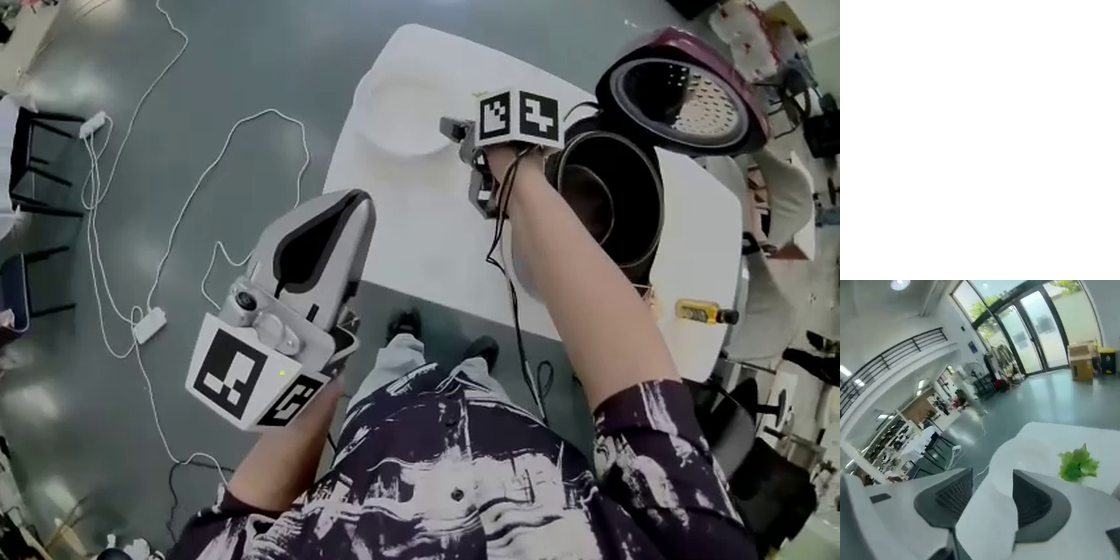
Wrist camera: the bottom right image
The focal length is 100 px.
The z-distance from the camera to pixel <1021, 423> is 1.57 metres.
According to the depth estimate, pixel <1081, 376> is 1.34 metres from the camera.
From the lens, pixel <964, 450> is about 1.92 metres away.
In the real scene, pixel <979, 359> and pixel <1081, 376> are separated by 3.35 metres, point to point.
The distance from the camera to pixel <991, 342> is 2.93 metres.
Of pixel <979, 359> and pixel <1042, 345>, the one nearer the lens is pixel <1042, 345>.
